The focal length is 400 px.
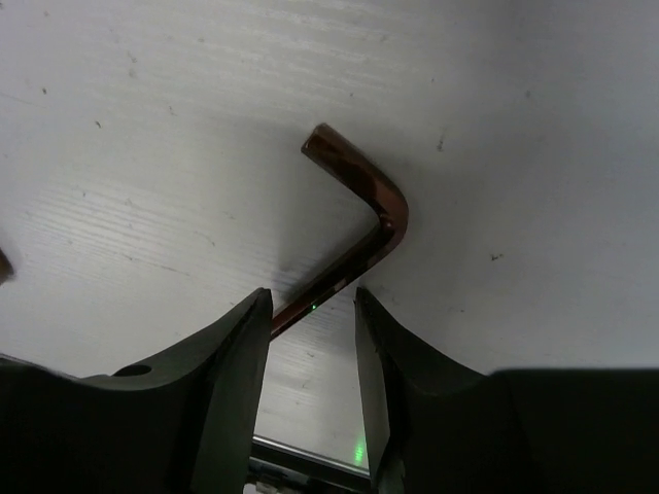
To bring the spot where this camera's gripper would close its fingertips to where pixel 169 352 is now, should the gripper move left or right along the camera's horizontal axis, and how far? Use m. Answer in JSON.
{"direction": "left", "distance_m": 0.029}

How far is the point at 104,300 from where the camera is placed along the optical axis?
19.6 cm

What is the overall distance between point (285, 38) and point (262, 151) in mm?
32

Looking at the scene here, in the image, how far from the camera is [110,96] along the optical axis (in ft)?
0.375

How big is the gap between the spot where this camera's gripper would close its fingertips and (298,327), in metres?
0.029

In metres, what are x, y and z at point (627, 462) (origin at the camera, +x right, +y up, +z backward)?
(0.022, -0.015, -0.029)

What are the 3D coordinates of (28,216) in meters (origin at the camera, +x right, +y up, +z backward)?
(-0.124, 0.015, -0.163)

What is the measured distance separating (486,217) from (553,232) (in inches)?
0.74

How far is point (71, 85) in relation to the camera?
115mm

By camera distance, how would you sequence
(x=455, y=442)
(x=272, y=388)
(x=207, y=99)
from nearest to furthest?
1. (x=455, y=442)
2. (x=207, y=99)
3. (x=272, y=388)

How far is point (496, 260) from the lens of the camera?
0.123m

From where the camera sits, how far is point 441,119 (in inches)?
3.83

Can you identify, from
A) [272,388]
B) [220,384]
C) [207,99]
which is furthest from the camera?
[272,388]

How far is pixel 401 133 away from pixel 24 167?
0.134 m

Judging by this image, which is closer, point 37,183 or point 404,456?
point 404,456

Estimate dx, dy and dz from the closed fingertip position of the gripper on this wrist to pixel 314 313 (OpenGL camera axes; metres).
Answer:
(0.000, -0.008, -0.014)

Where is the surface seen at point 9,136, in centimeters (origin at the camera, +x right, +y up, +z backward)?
(-10.8, 3.9, -13.4)

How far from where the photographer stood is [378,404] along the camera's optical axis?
8.3 centimetres

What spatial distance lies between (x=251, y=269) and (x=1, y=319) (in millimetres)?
194

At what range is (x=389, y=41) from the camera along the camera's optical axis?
0.088 metres

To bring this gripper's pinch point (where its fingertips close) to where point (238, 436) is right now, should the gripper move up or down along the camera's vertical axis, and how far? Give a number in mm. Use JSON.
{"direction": "down", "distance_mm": 28}

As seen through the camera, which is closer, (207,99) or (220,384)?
(220,384)

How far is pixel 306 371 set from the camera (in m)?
0.198

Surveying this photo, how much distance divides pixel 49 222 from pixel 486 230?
0.167 m

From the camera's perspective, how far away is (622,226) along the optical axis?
0.346 ft

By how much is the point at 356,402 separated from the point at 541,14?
0.600ft

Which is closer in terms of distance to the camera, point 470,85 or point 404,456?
point 404,456
